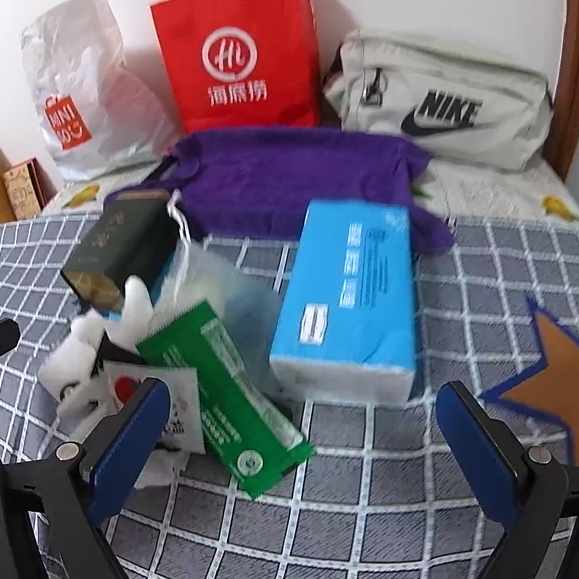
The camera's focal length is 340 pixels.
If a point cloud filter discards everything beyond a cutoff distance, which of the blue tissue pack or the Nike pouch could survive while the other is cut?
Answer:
the blue tissue pack
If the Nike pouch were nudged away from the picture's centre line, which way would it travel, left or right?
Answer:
right
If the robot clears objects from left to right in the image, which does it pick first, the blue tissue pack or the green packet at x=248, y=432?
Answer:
the green packet
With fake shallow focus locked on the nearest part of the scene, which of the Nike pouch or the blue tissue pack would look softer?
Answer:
the Nike pouch
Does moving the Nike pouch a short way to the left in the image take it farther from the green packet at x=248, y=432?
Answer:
no
